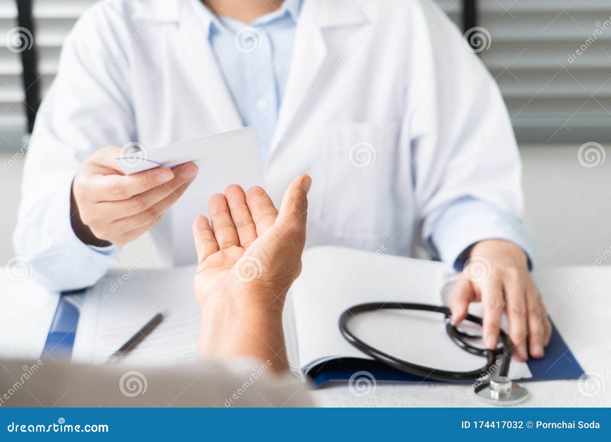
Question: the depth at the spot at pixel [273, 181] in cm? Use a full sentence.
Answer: The distance from the camera to the spot at pixel [273, 181] is 108.4 cm.

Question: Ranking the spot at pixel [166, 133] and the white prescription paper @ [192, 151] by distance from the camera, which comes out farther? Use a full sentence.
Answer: Of the spot at pixel [166, 133] and the white prescription paper @ [192, 151], the camera is farther from the spot at pixel [166, 133].

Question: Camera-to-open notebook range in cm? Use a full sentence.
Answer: From the lens, the open notebook is about 83.6 cm away.

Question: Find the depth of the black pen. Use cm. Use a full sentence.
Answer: The black pen sits 80.7 cm from the camera.

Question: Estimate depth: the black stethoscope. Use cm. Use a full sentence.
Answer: From the lens, the black stethoscope is about 80.4 cm away.

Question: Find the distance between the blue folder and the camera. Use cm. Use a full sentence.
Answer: As far as I can tell, the blue folder is 75.7 cm from the camera.

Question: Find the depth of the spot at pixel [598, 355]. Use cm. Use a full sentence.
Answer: The distance between the camera and the spot at pixel [598, 355] comes out to 79.6 cm.

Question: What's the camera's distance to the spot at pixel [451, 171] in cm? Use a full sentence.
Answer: The distance from the camera to the spot at pixel [451, 171] is 109.8 cm.

